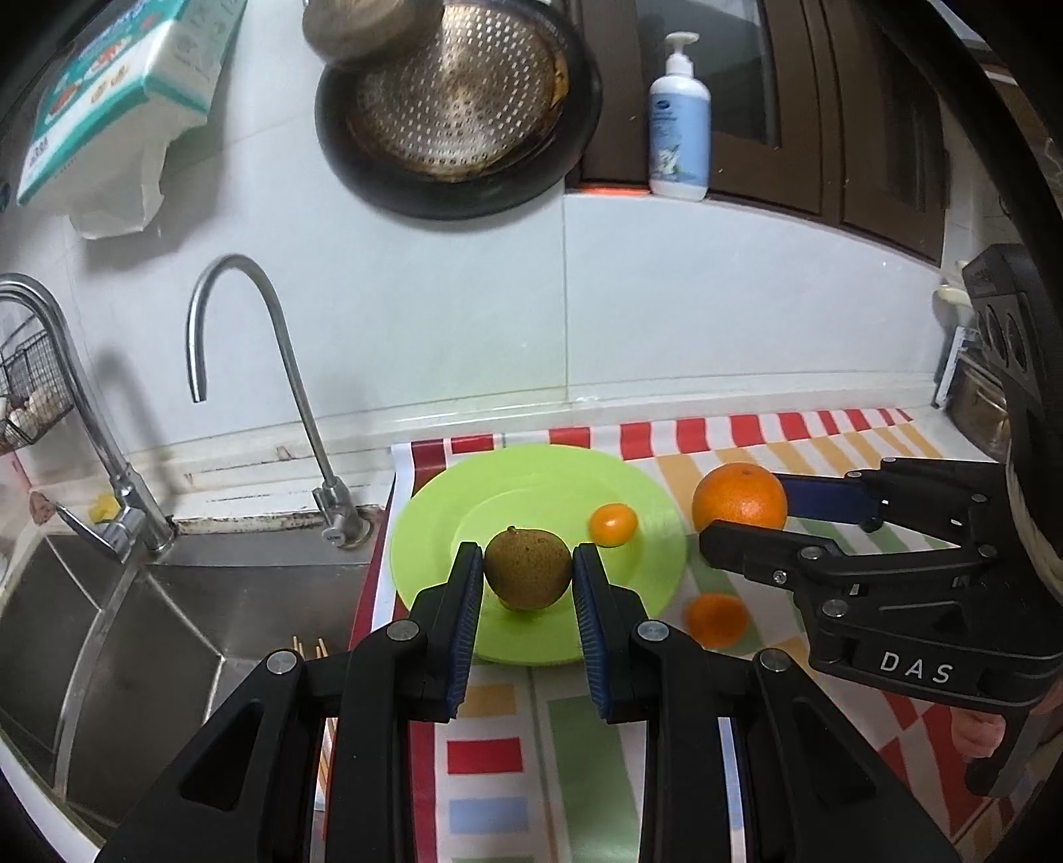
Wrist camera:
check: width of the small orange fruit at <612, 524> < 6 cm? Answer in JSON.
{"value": true}
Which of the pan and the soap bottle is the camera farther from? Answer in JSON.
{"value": "soap bottle"}
